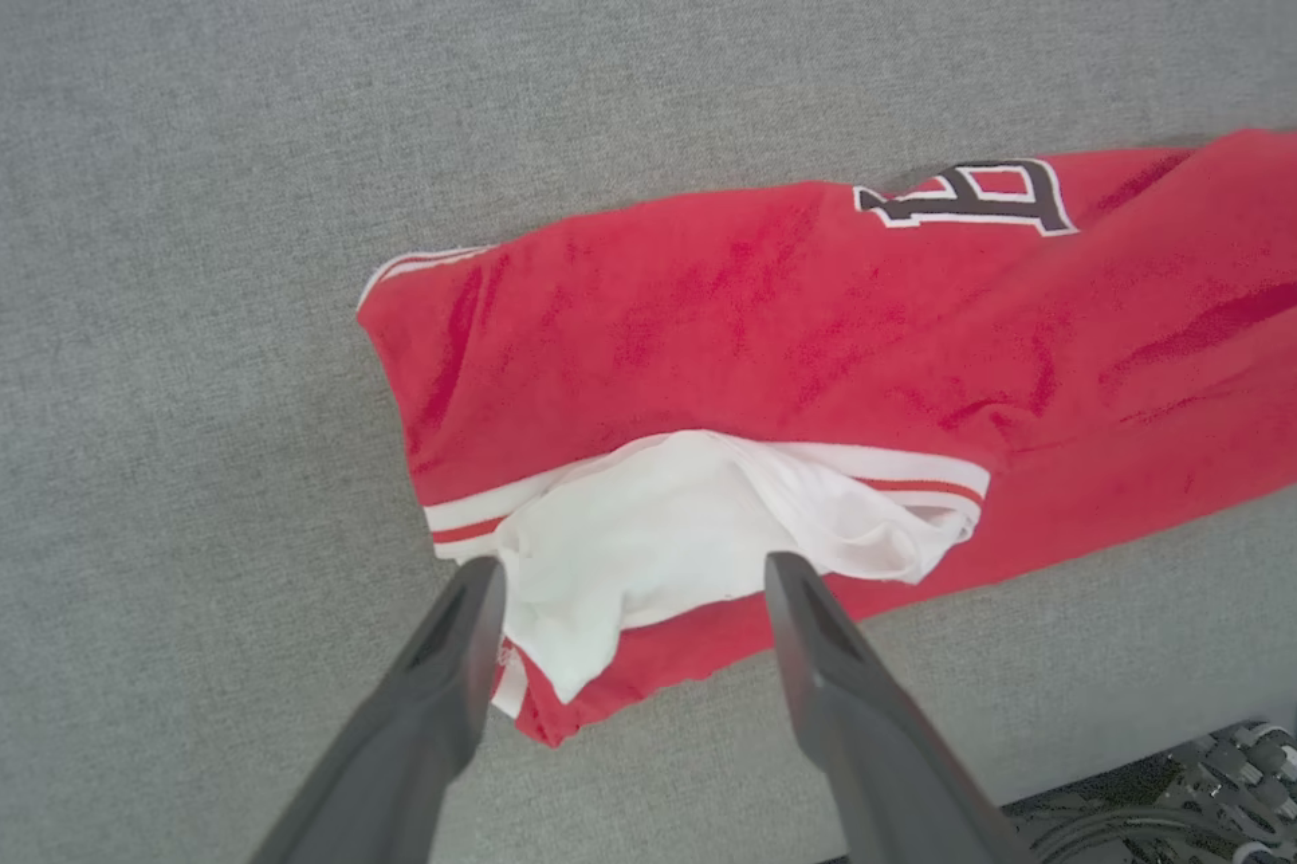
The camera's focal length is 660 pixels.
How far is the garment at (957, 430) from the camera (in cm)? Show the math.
Actual size ≈ 12.6 cm
Edge pixels: (928, 182), (976, 584)
Apparent size = √((976 - 928)² + (584 - 182)²) = 405 px
Depth = focal length · actual size / apparent size = 660 · 12.6 / 405 = 20.5 cm
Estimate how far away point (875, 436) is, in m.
0.18
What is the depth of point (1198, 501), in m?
0.22
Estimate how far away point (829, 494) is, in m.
0.17
